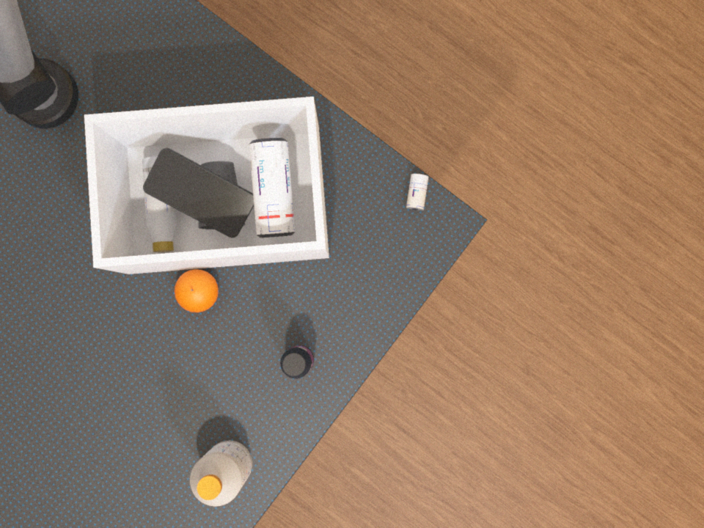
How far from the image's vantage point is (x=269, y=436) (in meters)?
1.231

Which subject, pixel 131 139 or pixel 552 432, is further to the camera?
pixel 552 432

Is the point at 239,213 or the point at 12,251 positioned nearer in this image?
the point at 239,213

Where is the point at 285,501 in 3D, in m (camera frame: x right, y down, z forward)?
(-0.168, 0.602, 2.117)

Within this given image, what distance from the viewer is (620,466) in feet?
6.964

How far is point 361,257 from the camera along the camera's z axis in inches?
49.12

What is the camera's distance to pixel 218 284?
1245mm

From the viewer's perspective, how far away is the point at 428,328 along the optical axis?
7.036 ft

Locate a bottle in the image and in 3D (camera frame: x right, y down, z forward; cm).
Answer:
(221,473), at (-17.0, 27.1, 108.1)

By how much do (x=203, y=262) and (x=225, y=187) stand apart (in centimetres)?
11.0

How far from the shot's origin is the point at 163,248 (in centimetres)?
120.9

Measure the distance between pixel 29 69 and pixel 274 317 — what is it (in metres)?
0.480

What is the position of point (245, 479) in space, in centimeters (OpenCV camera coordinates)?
(-14.8, 29.8, 115.4)

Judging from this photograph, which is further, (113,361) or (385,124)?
(385,124)

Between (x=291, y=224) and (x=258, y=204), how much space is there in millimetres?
53

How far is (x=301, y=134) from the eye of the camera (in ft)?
4.122

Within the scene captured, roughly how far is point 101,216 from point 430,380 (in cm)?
122.4

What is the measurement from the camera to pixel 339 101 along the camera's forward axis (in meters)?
2.182
